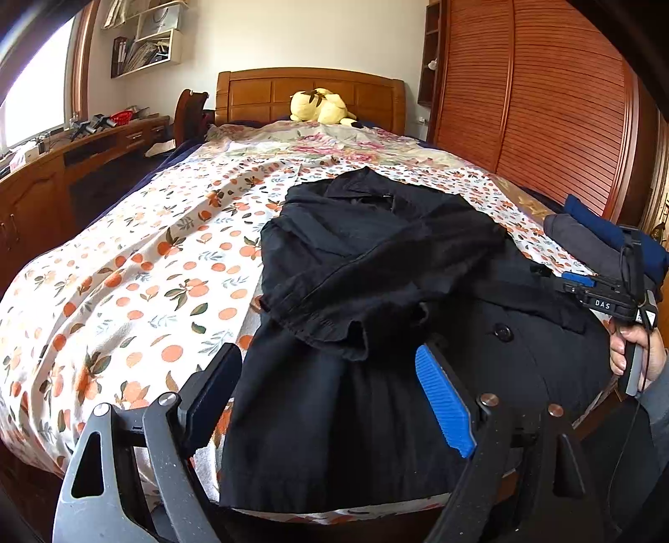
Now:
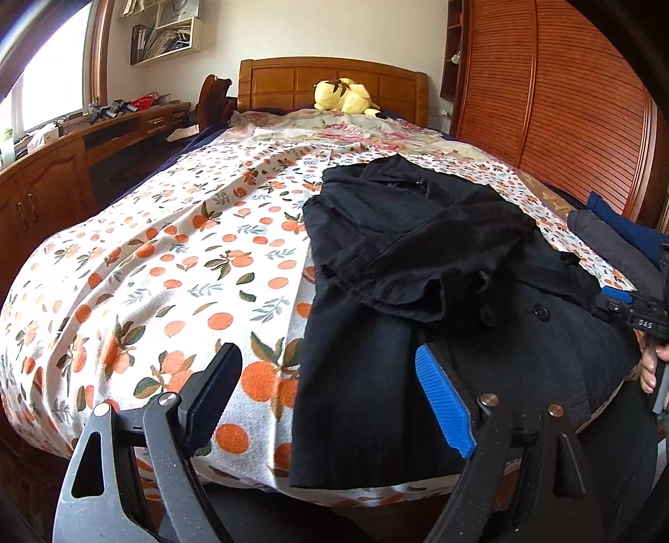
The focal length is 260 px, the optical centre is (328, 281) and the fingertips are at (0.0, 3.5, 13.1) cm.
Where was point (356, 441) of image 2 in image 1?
[280, 471]
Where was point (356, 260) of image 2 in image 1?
[290, 295]
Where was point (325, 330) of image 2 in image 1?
[259, 365]
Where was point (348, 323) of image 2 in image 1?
[283, 358]
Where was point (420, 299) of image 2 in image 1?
[345, 339]
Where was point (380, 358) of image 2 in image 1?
[310, 393]
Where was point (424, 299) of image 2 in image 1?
[351, 337]
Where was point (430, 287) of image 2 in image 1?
[355, 326]
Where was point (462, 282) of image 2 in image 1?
[395, 318]
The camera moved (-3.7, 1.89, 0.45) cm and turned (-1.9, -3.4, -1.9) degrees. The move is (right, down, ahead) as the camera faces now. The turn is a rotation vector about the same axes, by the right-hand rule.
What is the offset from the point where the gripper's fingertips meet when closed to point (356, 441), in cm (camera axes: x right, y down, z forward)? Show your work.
Same point in image 1: (280, 471)
Lens distortion: too large to triangulate
Estimated depth ≈ 11.1 cm
Right of the camera ≈ 1.4 cm
Down from the camera ≈ 8.0 cm
Offset = (right, down, depth) − fingertips = (1.4, 8.0, 11.1) − (0.0, 3.5, 13.1) = (1.4, 4.5, -2.0) cm
If I closed now, would that point be between the fingertips? no
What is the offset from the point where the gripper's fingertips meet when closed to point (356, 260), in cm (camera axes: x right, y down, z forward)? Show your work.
Same point in image 1: (290, 295)
Lens distortion: small
Without the rotation = (290, 295) rotated by (1.9, 3.4, 1.9) degrees = (305, 285)
Shift in x = 305 − 356 = -51 px
Pixels from centre = 305 − 328 = -23 px
Depth = (focal length × move right − pixels from centre × move ahead) ÷ shift = (260 × (-3.7) − (-23) × 0.45) ÷ (-51) = (-962 − (-10.35)) ÷ (-51) = -951.65 ÷ (-51) = 18.7 cm
Right of the camera = (x − centre x) × depth ÷ focal length = (356 − 328) × 18.7 ÷ 260 = 2.0 cm
Down from the camera = (y − centre y) × depth ÷ focal length = (260 − 281) × 18.7 ÷ 260 = -1.5 cm
Offset = (right, down, depth) − fingertips = (2.0, -1.5, 18.7) − (0.0, 3.5, 13.1) = (2.0, -5.0, 5.6) cm
If I closed now, would that point be between the fingertips? no
